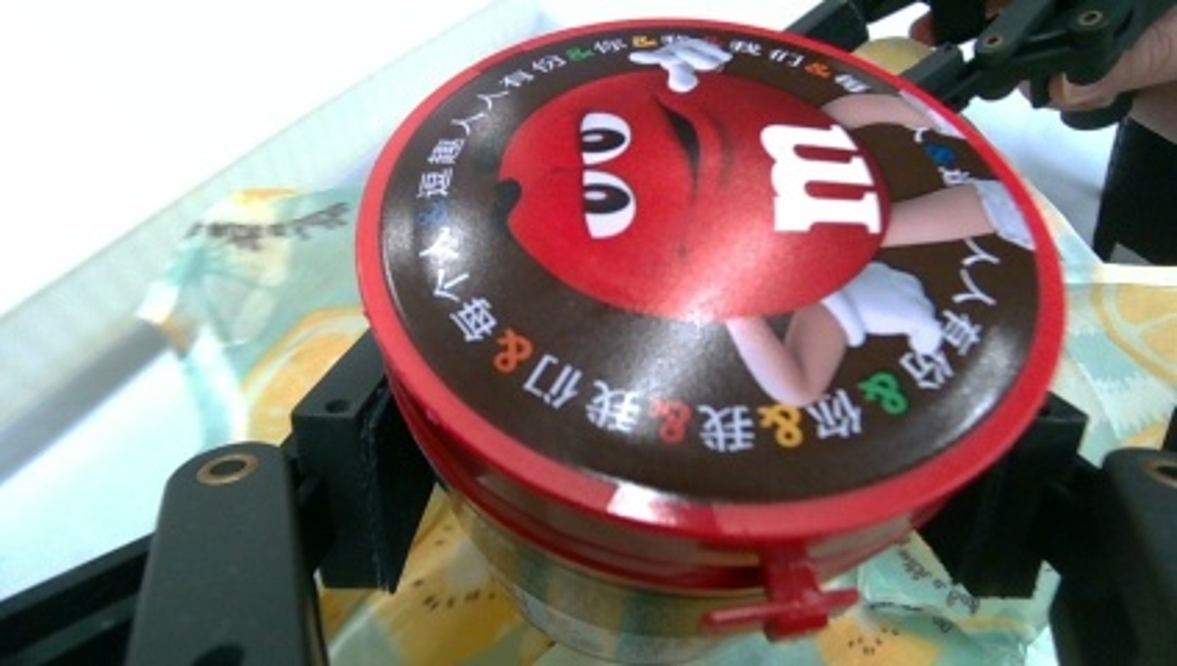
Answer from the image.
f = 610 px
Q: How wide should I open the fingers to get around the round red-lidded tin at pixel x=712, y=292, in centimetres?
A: 7.0 centimetres
